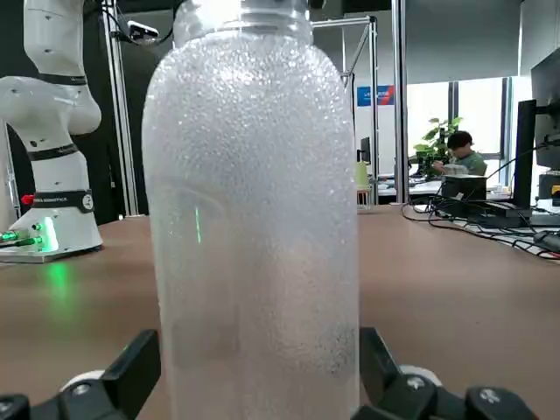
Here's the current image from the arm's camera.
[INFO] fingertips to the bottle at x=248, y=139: 9.0 cm.
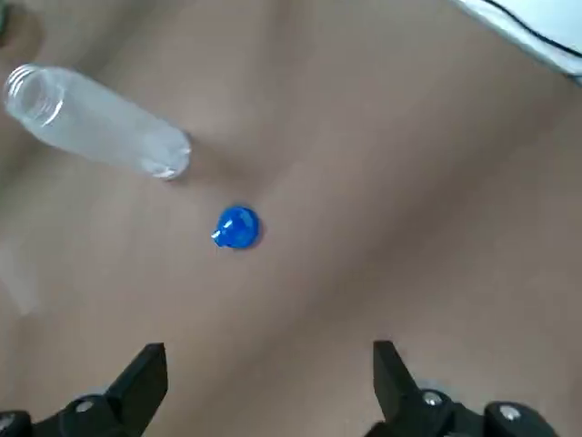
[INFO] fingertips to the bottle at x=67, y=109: 36.2 cm.
